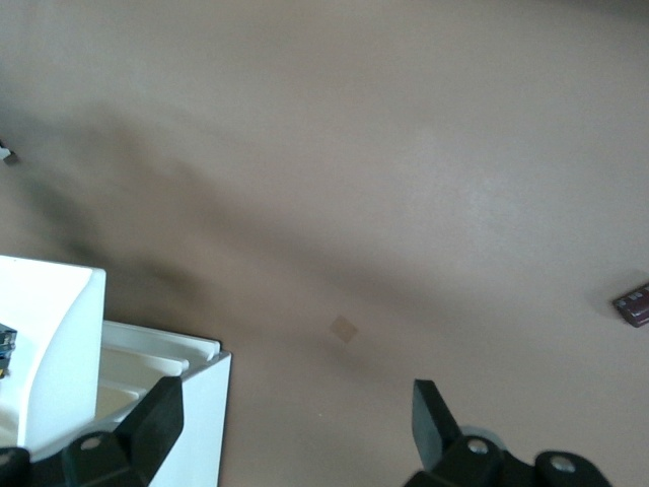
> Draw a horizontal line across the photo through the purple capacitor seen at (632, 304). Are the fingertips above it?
No.
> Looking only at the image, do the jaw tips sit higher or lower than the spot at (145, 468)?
The jaw tips are higher in the image.
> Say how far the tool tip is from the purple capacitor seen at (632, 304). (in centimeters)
I estimate 38 centimeters.
